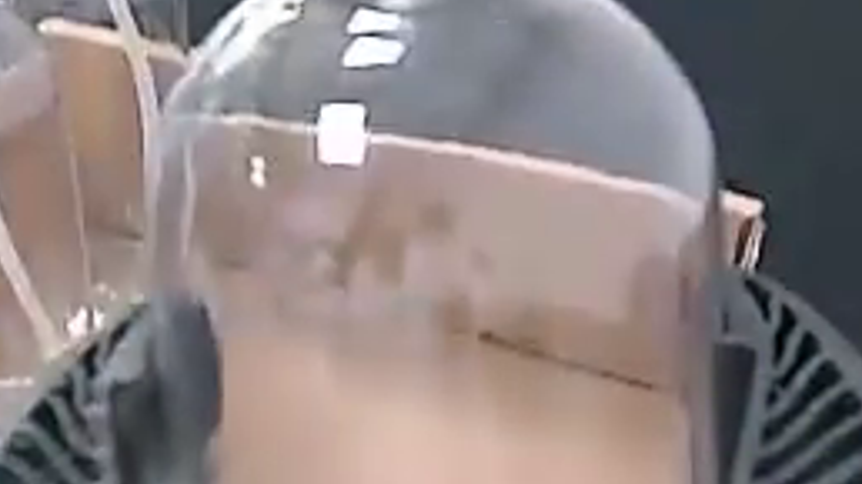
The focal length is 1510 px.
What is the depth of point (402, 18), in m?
0.112
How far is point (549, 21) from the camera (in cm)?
11.4
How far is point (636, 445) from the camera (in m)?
0.114
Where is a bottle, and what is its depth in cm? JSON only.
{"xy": [436, 211], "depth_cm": 10.9}
